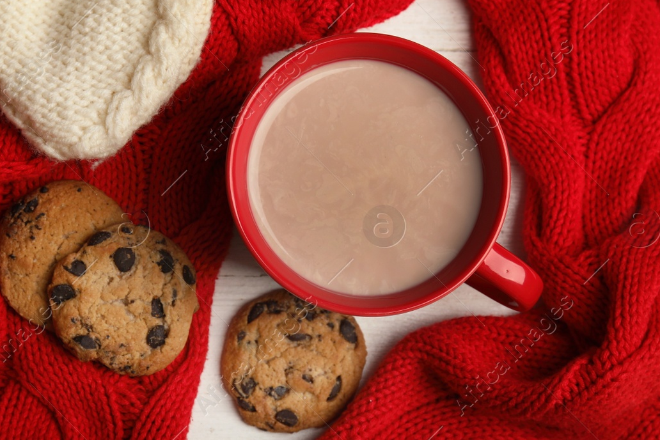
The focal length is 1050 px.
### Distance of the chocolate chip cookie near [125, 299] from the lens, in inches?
around 15.6 inches

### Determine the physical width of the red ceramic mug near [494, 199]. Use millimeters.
around 95 millimeters

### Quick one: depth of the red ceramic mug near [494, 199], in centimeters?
around 36.4 centimeters

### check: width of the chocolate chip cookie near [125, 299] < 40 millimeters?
no

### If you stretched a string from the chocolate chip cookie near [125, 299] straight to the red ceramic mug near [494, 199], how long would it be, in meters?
around 0.141 meters

